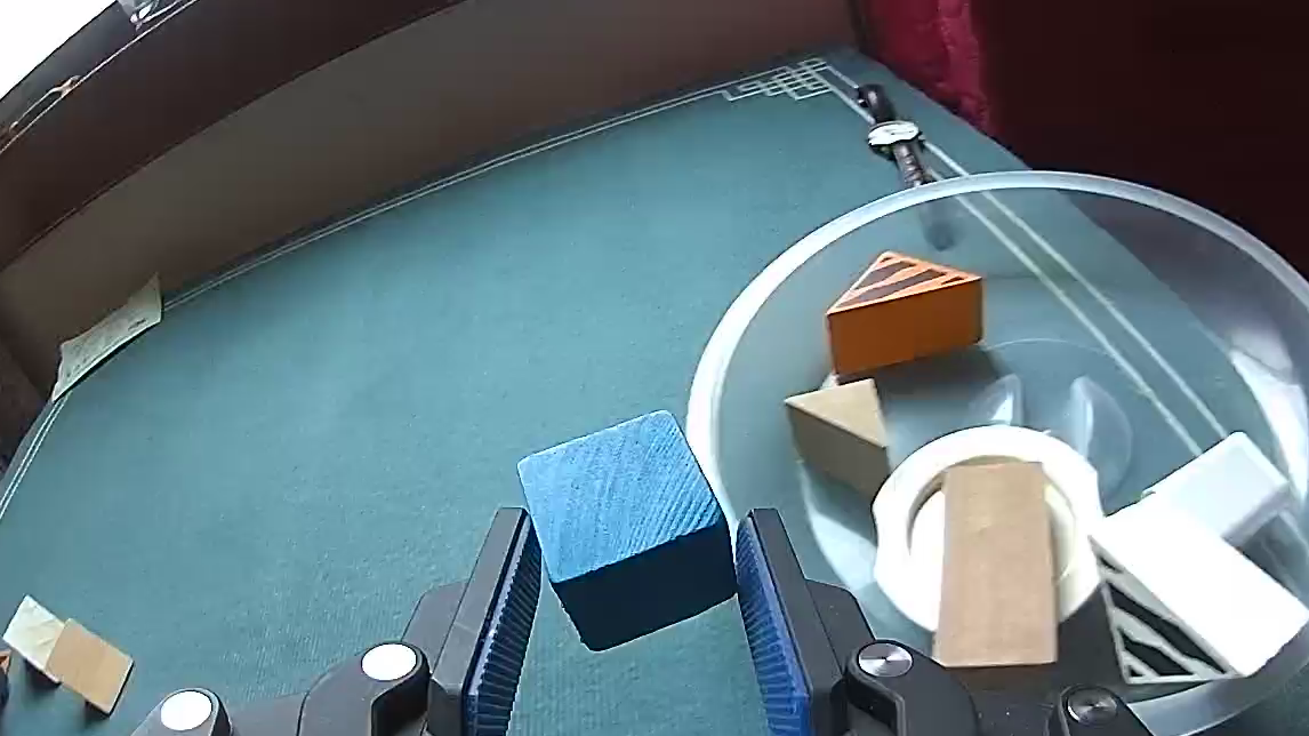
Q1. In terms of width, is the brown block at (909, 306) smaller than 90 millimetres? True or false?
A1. true

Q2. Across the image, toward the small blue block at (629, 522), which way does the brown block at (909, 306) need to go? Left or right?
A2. left

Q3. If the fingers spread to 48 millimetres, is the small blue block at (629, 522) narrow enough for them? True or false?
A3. true

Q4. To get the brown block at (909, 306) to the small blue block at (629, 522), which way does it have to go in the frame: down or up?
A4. down

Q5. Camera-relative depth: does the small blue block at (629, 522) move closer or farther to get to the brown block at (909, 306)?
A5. farther

